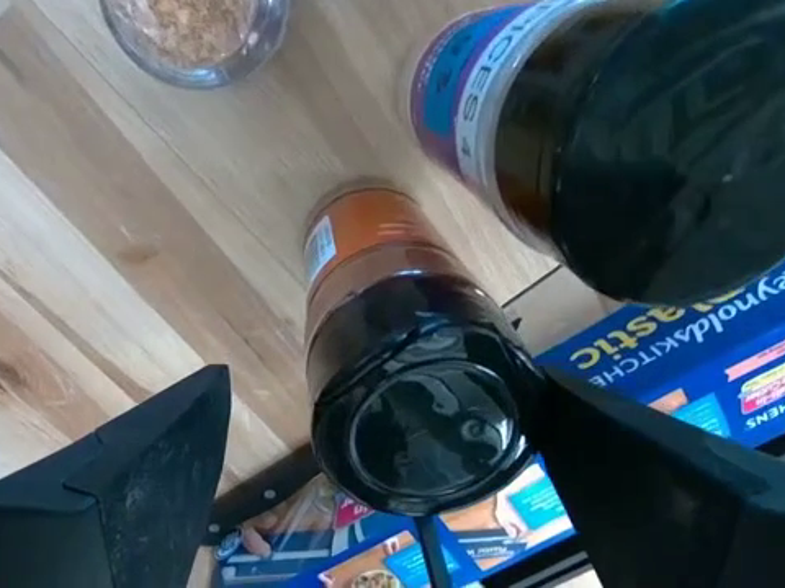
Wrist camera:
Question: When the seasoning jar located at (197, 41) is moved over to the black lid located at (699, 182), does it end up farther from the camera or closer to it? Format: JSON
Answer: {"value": "closer"}

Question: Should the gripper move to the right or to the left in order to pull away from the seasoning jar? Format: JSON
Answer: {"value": "right"}

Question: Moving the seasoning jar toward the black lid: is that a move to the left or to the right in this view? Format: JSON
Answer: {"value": "right"}

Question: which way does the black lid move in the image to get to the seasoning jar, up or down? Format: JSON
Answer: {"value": "up"}

